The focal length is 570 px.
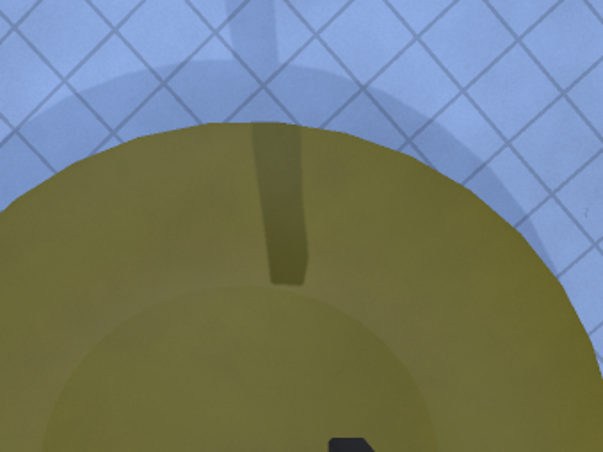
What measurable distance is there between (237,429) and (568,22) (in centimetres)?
16.3

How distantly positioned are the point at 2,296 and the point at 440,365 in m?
0.139

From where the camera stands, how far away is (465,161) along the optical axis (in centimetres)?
20.0

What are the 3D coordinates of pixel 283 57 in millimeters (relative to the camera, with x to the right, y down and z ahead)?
(-7, -52, 186)

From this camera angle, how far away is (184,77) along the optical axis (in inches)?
7.07

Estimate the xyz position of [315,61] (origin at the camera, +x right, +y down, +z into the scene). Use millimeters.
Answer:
(2, -50, 188)

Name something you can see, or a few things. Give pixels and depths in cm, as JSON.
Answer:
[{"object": "plate", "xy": [205, 415], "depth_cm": 18.1}]

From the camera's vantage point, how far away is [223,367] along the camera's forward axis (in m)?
0.182

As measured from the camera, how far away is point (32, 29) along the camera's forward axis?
0.553 ft

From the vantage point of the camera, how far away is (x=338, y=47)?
0.190m

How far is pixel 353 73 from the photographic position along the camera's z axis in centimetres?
19.1

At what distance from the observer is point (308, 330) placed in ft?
0.615

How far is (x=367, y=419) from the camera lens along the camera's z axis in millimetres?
193
